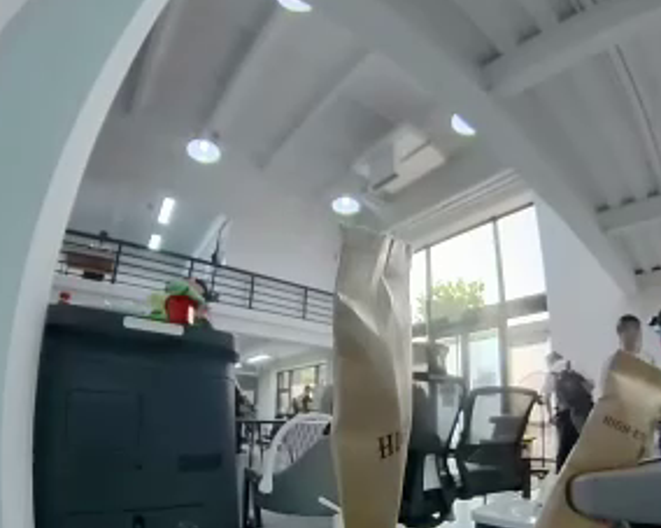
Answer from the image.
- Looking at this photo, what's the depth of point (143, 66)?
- 4.87 m.
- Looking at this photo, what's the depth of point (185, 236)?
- 6.71 m.
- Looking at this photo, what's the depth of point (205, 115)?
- 5.78 m.
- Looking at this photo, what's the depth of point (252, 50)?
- 4.61 m.
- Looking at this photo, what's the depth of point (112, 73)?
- 0.66 m.
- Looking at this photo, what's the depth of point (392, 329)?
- 0.07 m.
